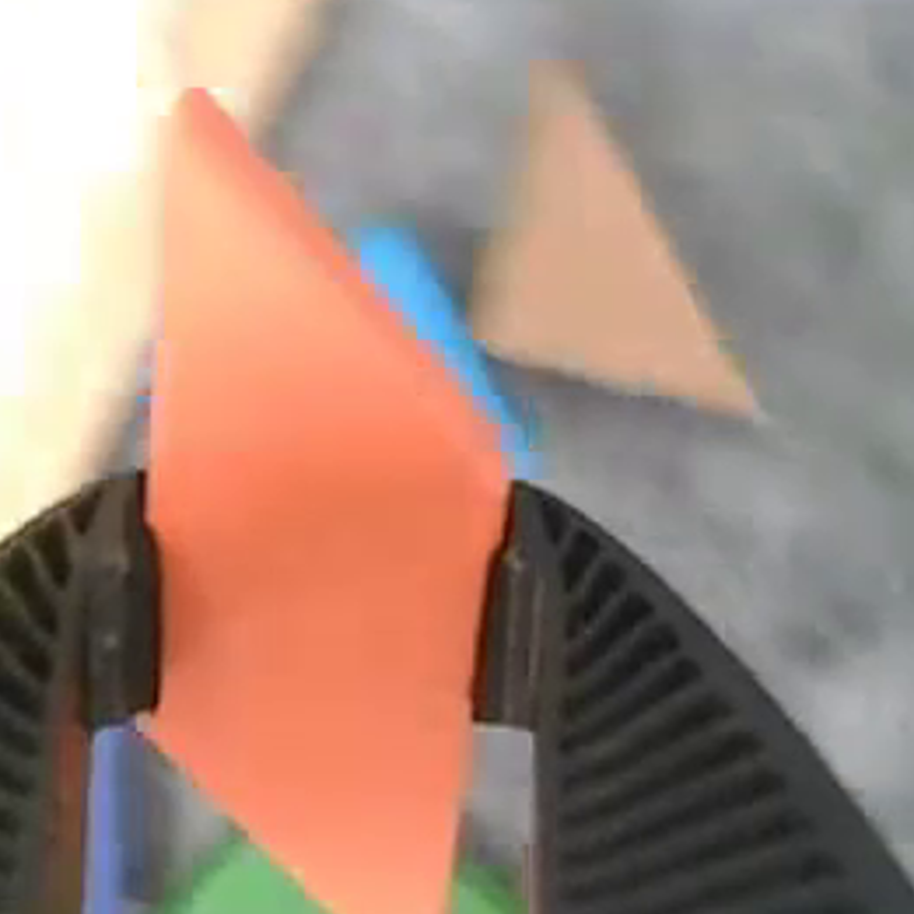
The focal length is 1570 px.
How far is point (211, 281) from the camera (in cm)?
11.2
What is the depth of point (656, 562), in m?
0.196
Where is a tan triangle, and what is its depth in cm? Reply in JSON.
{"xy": [604, 288], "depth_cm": 18.3}
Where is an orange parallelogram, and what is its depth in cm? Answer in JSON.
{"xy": [320, 639], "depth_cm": 12.3}
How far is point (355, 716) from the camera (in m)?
0.125
